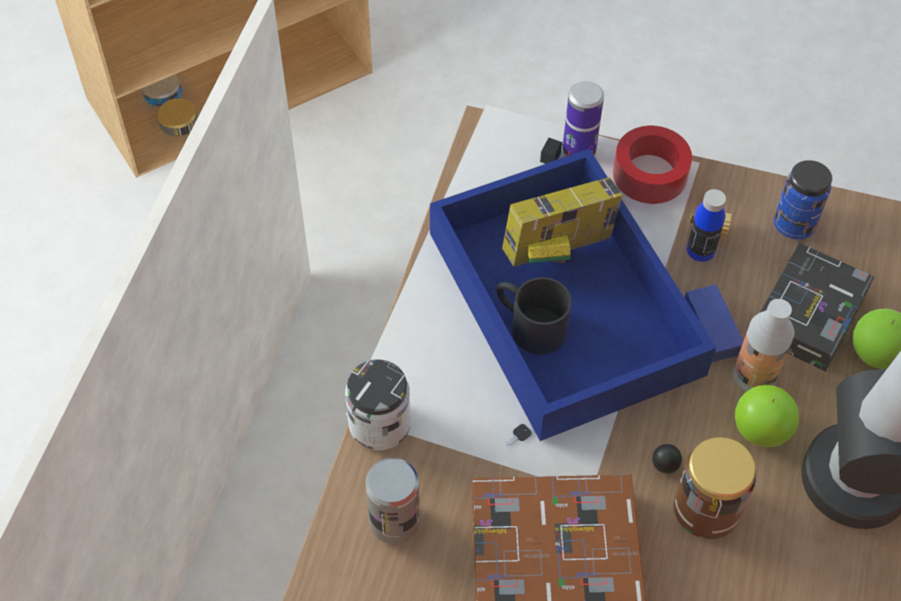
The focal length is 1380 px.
Operator: How far away from the viewer does the bottle at pixel column 707, row 226 sit?
Robot: The distance between the camera and the bottle at pixel column 707, row 226 comes out to 6.4 feet.
Operator: What is the direct line distance between the bottle at pixel column 707, row 226 and the mug at pixel column 538, row 314?
Robot: Measured point to point, the bottle at pixel column 707, row 226 and the mug at pixel column 538, row 314 are 0.9 feet apart.
Operator: If you measured straight from the key at pixel column 519, row 434 to the block at pixel column 550, row 150 with a ruler, what would you get?
Robot: The estimated distance from the block at pixel column 550, row 150 to the key at pixel column 519, row 434 is 1.6 feet.
Operator: So how far is the surface at column 420, row 220 from the surface at column 588, row 586?
Robot: Between the surface at column 420, row 220 and the surface at column 588, row 586, the distance is 4.2 feet.
